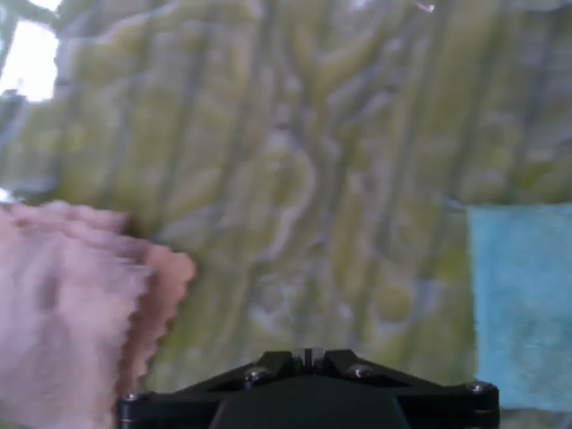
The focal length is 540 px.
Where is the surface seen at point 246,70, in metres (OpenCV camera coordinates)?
(-0.028, -0.101, 0.381)

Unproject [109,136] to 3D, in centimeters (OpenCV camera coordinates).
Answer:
(-12.5, -5.5, 39.0)

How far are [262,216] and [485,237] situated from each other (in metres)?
0.155

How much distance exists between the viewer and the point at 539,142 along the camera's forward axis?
37.2 cm

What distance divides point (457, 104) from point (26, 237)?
1.002 ft

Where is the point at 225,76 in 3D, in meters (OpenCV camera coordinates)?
(-0.042, -0.097, 0.382)

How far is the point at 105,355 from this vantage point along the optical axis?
37.0 centimetres

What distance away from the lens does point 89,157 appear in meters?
0.391

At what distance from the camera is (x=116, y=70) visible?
0.386 meters

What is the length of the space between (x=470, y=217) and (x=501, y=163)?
0.147ft

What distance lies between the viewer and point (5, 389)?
37.5 cm

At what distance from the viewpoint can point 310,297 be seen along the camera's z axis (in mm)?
388

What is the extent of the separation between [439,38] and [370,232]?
14.5cm

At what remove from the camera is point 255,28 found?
0.379 metres

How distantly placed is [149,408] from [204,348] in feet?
0.941

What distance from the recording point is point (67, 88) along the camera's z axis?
0.389 metres

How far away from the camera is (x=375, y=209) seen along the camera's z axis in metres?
0.382

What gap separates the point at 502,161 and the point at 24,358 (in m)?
0.352
